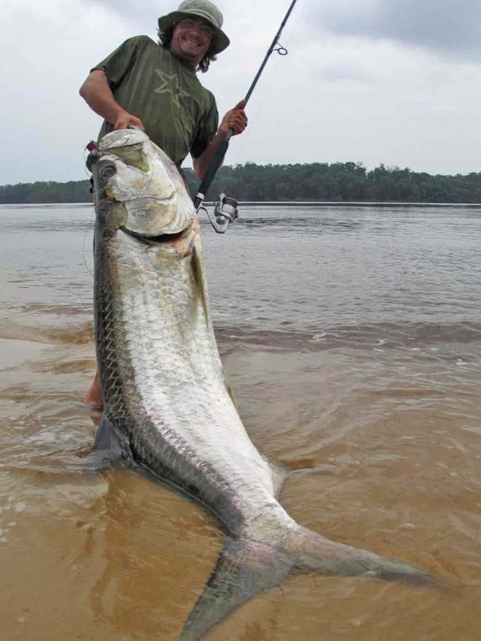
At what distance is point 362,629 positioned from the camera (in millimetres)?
1867

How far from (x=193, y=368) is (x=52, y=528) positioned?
1.03m

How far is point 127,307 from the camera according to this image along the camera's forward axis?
2.95 metres

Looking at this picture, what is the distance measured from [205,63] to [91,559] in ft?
11.8

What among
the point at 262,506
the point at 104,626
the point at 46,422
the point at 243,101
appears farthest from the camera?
the point at 243,101

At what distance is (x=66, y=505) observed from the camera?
2582 millimetres

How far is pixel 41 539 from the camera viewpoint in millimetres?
2307

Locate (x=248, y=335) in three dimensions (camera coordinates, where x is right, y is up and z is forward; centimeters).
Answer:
(10, -18, 664)

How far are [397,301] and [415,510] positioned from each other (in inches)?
253

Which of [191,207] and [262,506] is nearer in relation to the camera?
[262,506]

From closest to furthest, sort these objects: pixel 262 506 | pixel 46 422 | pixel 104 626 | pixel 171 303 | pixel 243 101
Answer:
pixel 104 626 → pixel 262 506 → pixel 171 303 → pixel 46 422 → pixel 243 101

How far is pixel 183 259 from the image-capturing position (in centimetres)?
308

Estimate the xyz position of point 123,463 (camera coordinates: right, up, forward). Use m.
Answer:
(-0.62, -0.75, 2.85)

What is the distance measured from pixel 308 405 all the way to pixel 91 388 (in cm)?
160

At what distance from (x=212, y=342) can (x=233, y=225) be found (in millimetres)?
32691

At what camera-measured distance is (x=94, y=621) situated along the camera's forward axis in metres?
1.87

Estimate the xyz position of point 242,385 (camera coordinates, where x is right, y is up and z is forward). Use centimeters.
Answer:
(2, -56, 460)

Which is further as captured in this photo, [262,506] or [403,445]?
[403,445]

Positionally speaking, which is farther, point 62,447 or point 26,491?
point 62,447

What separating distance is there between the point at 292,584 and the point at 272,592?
84mm

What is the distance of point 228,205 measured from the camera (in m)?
4.96

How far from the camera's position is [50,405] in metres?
3.89

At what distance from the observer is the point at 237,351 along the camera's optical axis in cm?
588
